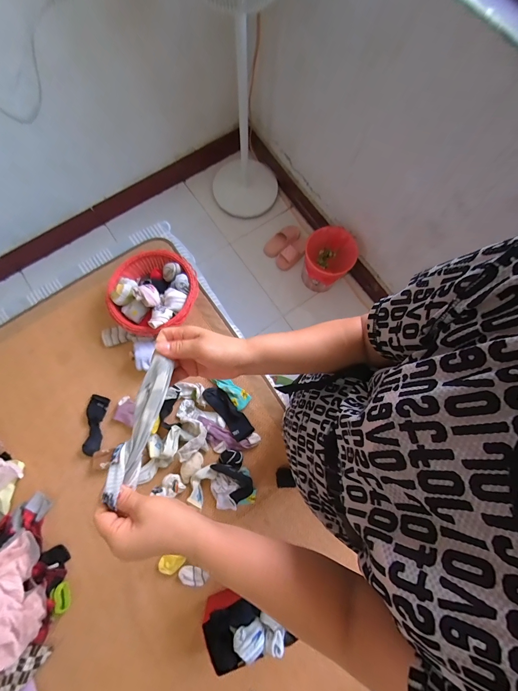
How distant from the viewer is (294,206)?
1544mm

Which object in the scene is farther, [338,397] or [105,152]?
[105,152]

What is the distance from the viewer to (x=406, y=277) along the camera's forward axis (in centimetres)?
128.6

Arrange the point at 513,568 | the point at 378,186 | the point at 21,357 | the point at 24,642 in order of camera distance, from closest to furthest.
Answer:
the point at 513,568 < the point at 24,642 < the point at 21,357 < the point at 378,186

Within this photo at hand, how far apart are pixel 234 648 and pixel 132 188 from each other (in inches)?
74.08

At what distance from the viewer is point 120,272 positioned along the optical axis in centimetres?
91.9

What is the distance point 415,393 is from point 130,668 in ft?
3.619

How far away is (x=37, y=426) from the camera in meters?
0.863

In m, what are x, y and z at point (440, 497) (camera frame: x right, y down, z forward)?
(0.134, 0.112, 0.205)

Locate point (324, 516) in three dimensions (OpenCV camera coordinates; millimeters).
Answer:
(94, 245, 397)

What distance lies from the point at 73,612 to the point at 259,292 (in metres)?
1.406

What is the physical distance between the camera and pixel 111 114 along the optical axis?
1157 mm

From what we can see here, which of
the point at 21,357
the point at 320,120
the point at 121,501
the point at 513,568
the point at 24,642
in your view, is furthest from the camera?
the point at 320,120

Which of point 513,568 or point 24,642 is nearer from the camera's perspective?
point 513,568

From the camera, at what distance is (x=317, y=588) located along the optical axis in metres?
0.310

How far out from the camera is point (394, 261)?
1233 millimetres

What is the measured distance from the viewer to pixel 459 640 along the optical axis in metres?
0.175

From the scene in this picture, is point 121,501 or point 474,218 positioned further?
point 474,218

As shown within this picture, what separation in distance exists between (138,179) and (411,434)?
173.7cm

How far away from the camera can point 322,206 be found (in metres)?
1.453

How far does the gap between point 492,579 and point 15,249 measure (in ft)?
6.234

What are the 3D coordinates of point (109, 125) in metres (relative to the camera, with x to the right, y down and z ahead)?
(-0.643, -0.947, 1.192)

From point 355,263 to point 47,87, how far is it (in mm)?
1352
